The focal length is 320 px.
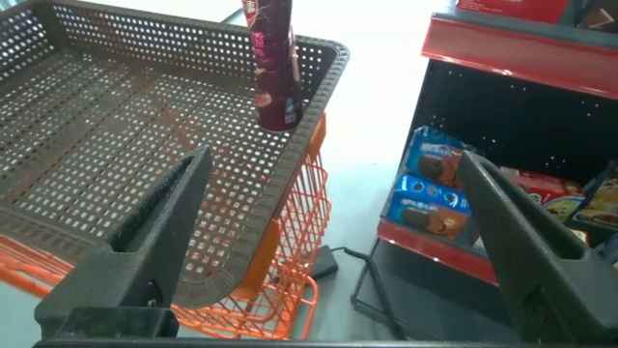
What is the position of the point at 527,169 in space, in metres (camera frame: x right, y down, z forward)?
(0.453, -0.018, 0.646)

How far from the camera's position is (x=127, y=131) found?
413mm

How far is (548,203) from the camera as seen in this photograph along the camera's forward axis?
56.0cm

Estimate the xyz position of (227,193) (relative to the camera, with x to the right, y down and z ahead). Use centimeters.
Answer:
(-9.1, 1.7, 35.6)

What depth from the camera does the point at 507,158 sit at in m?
0.664

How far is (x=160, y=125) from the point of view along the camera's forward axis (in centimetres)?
42.2

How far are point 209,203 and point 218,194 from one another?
1.5cm

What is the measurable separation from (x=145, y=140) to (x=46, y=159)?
0.383ft

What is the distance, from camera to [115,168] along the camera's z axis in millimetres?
376

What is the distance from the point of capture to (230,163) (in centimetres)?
37.9

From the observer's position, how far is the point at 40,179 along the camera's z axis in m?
0.368

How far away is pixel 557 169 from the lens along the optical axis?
2.020ft

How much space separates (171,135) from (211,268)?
20.1 cm

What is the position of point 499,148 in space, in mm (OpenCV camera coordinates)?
(407, -64, 667)

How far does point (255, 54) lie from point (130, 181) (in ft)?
0.678

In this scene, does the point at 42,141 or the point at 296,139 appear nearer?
the point at 296,139

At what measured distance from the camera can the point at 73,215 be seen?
33.7 cm

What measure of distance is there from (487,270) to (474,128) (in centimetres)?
29.9

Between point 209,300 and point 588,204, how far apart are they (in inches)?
25.14
